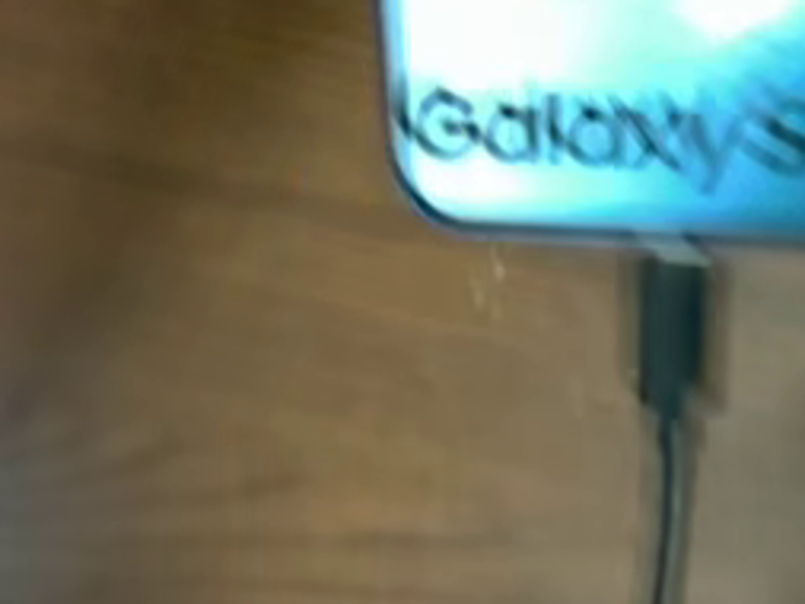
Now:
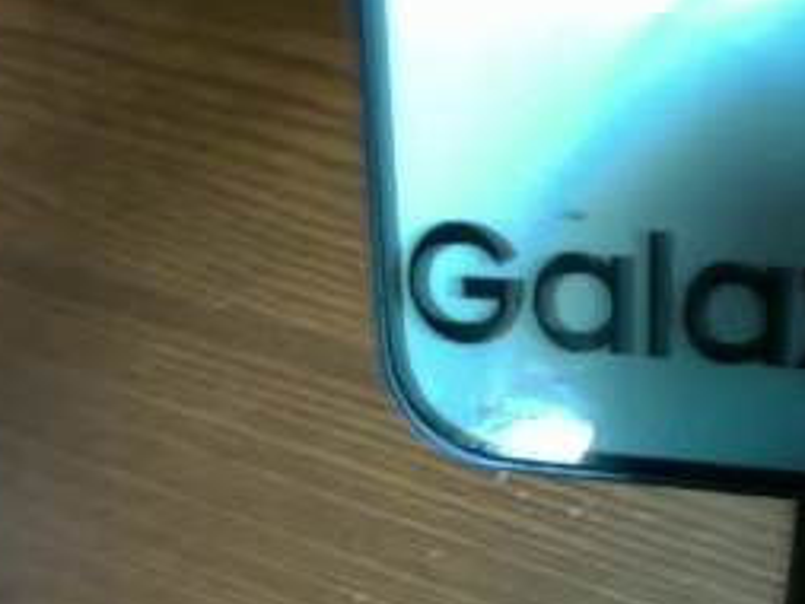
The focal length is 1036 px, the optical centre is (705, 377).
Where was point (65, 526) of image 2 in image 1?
[130, 369]
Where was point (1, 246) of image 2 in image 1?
[60, 143]
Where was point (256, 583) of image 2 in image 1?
[288, 403]
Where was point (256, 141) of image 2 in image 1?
[263, 41]
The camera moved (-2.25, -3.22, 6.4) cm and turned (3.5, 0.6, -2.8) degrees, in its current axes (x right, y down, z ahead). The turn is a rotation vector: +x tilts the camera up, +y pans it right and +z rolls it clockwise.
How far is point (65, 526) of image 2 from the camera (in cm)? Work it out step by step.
Match in image 1: (130, 369)
Lens distortion: too large to triangulate
Depth by eye ~ 28.4 cm
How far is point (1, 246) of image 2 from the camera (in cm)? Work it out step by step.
Match in image 1: (60, 143)
Lens distortion: too large to triangulate
Depth by eye ~ 28.5 cm
